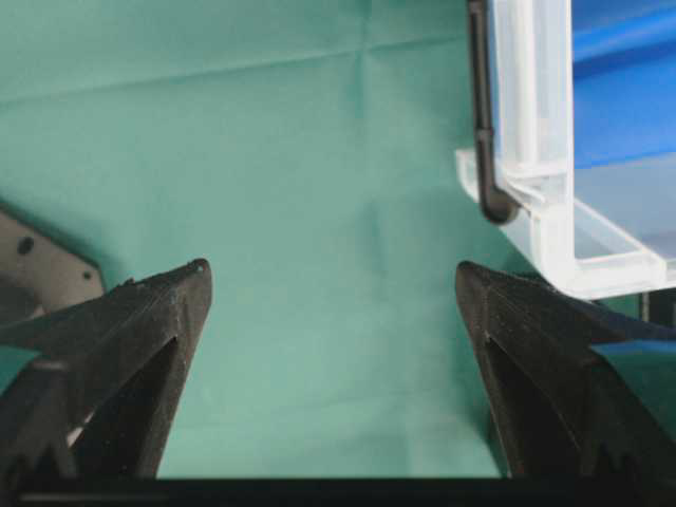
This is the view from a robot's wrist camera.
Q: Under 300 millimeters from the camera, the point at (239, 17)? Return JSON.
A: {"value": false}
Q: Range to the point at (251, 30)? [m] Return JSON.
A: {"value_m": 0.396}
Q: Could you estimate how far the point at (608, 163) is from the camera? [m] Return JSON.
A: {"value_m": 0.422}
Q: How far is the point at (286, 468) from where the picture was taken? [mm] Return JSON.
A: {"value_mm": 503}
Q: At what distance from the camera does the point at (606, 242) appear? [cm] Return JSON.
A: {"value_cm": 31.2}
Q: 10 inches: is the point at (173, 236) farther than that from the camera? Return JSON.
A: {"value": true}
